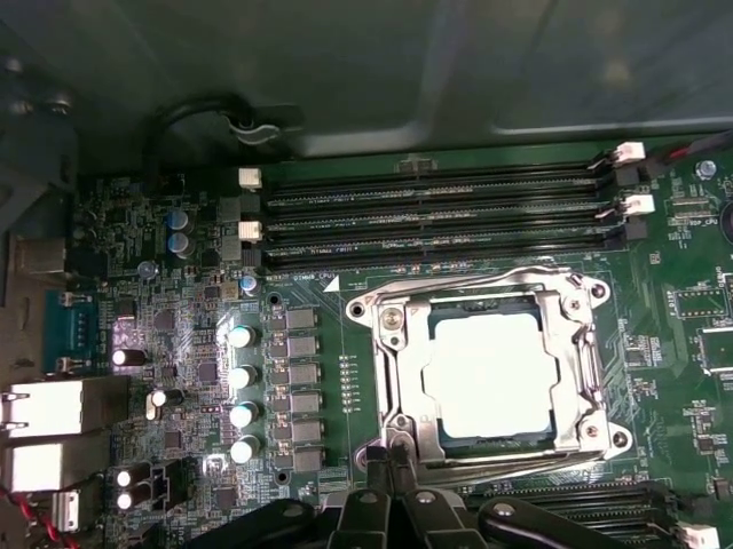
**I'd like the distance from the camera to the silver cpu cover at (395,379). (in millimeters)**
168

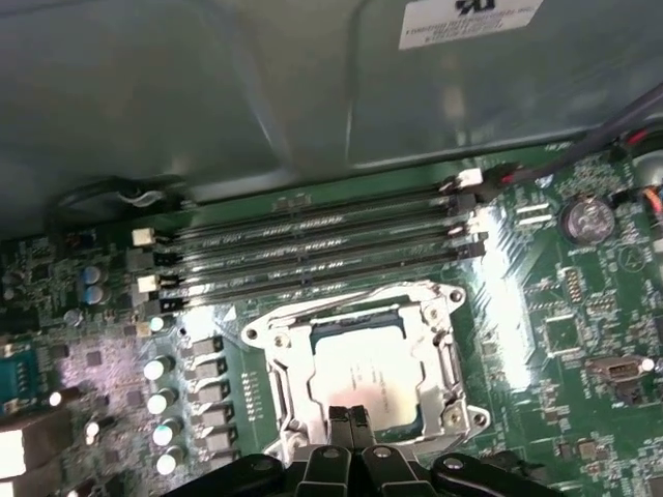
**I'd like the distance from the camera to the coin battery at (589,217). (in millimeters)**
185

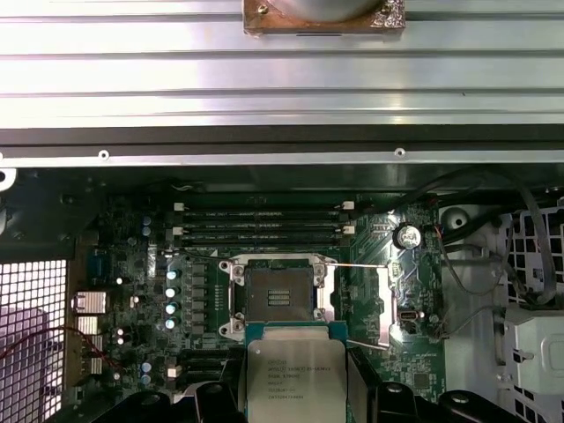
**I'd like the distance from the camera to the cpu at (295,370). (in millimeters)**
146

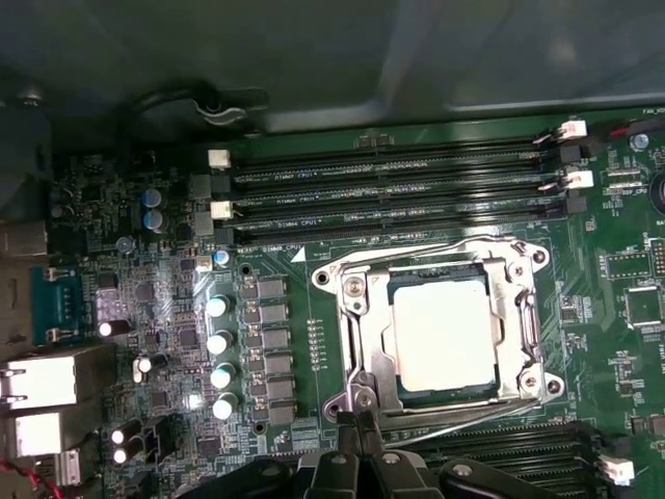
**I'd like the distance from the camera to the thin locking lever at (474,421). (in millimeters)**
172

